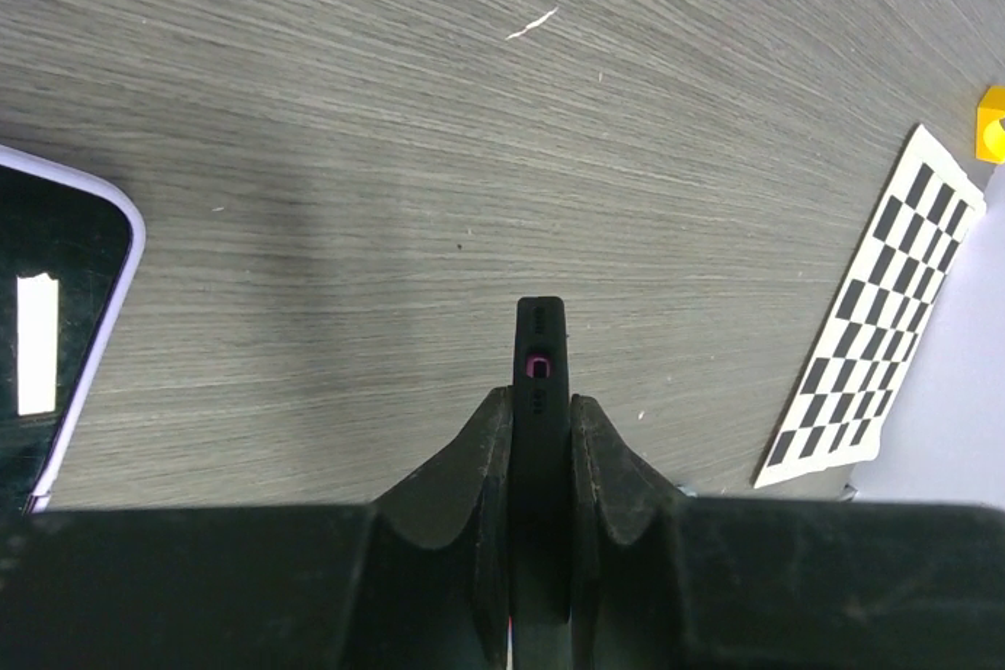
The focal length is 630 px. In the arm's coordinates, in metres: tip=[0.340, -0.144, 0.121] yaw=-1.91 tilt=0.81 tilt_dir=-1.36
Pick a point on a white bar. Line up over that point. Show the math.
White bar: at (38, 288)
Going straight down, the gripper lands at: (339, 270)
Gap right in the picture ~ -0.081 m
Gap up in the picture ~ 0.021 m, after correcting for the viewing angle (in raw pixels, the point is below the landing spot)
Picture right, in the arm's axes = (cos(yaw), sin(yaw)) = (cos(-1.91), sin(-1.91)) = (-0.333, -0.943)
Picture up, in the arm's axes = (-sin(yaw), cos(yaw)) = (0.943, -0.333)
Move = gap right * picture right + gap up * picture up = -0.081 * (-0.333, -0.943) + 0.021 * (0.943, -0.333) = (0.047, 0.069) m
New position = tip + move = (0.340, -0.144) + (0.047, 0.069) = (0.387, -0.075) m
Distance to move = sqrt(0.047**2 + 0.069**2) = 0.083 m
Lined up before the move (within 0.02 m)? 0.083 >= 0.02, so no
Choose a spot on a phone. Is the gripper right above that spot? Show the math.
Phone: at (38, 227)
Going straight down, the gripper lands at: (339, 270)
Gap right in the picture ~ -0.076 m
Gap up in the picture ~ 0.036 m
Picture right, in the arm's axes = (cos(yaw), sin(yaw)) = (cos(-1.91), sin(-1.91)) = (-0.333, -0.943)
Picture up, in the arm's axes = (-sin(yaw), cos(yaw)) = (0.943, -0.333)
Move = gap right * picture right + gap up * picture up = -0.076 * (-0.333, -0.943) + 0.036 * (0.943, -0.333) = (0.059, 0.060) m
New position = tip + move = (0.340, -0.144) + (0.059, 0.060) = (0.399, -0.084) m
Distance to move = sqrt(0.059**2 + 0.060**2) = 0.084 m
Lined up (within 0.02 m)? 0.084 >= 0.02, so no
